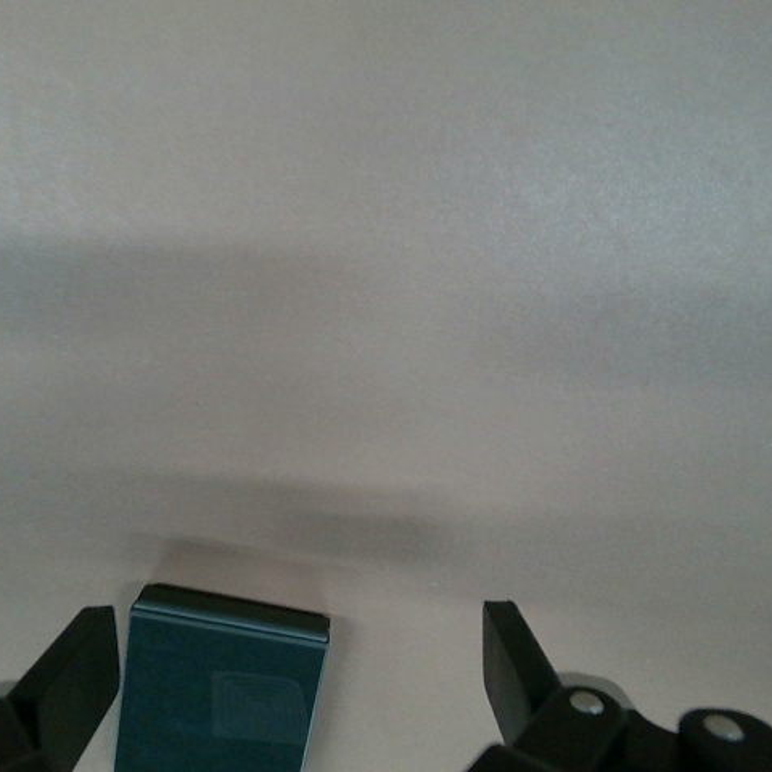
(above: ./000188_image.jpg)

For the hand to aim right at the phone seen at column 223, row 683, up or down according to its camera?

down

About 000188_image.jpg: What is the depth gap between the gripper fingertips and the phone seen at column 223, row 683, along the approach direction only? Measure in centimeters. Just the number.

5.1

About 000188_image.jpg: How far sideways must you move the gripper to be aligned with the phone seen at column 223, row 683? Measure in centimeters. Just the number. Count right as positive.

-3.1

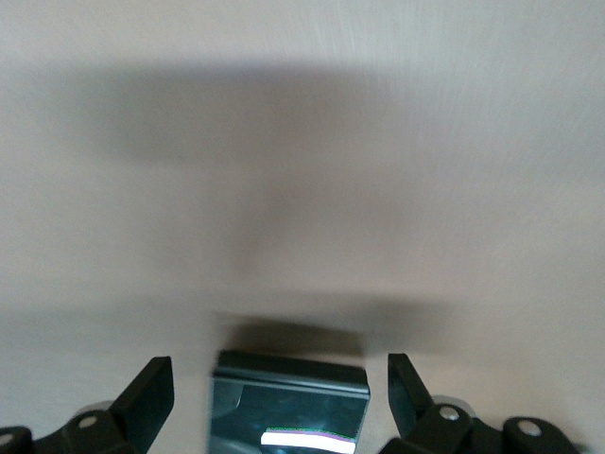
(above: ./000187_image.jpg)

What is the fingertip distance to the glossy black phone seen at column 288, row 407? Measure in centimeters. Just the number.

1.9

